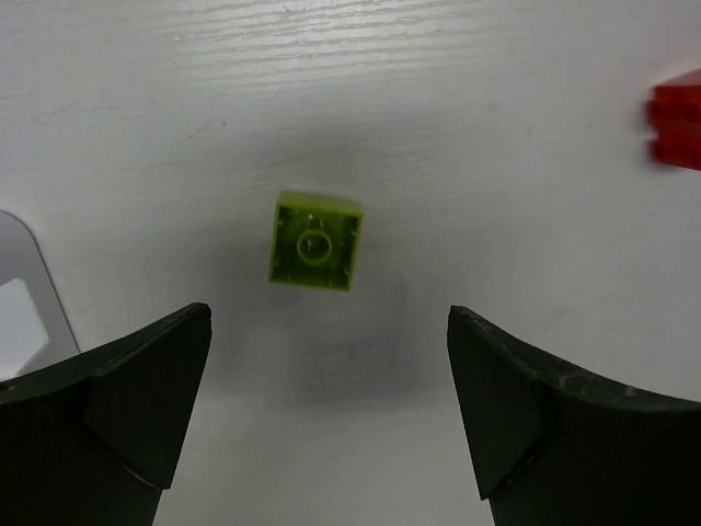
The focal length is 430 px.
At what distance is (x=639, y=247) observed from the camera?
193mm

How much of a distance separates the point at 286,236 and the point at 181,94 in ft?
0.22

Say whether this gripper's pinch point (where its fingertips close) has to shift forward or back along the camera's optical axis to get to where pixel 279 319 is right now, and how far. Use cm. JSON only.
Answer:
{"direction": "forward", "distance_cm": 4.8}

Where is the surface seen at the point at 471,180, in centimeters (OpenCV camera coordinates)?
(5.4, -3.6, 17.8)

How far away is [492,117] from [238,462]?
20.9 cm

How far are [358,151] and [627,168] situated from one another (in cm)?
11.4

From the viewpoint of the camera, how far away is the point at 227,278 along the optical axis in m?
0.19

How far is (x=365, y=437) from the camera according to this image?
226 millimetres

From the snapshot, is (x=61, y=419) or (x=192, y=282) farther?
(x=192, y=282)

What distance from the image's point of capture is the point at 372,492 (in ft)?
0.79

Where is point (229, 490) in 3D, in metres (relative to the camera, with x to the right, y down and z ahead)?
(-0.062, 0.123, 0.236)

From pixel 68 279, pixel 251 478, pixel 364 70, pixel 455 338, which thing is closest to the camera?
pixel 455 338

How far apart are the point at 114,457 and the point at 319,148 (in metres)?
0.12

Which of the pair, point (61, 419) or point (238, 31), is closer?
point (61, 419)

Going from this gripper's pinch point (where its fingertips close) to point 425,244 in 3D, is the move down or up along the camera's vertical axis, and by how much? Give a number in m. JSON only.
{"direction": "up", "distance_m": 0.026}

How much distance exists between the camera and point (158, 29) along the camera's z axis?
15.2cm

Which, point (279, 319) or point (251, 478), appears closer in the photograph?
point (279, 319)

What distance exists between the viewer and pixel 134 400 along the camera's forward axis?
0.10 meters

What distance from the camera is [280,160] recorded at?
171 mm

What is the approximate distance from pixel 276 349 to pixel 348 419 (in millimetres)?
55

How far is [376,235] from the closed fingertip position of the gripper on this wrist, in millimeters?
51

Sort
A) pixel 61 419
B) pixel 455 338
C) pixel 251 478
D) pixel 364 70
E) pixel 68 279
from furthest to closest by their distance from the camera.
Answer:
pixel 251 478, pixel 68 279, pixel 364 70, pixel 455 338, pixel 61 419

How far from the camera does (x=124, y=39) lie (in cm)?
15.3

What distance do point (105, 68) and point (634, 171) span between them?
0.21m

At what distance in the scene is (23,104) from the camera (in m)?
0.16

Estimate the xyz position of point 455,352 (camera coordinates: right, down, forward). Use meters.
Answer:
(0.036, 0.027, 0.138)

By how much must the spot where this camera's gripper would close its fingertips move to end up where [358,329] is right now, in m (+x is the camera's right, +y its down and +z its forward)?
(0.013, 0.012, 0.052)
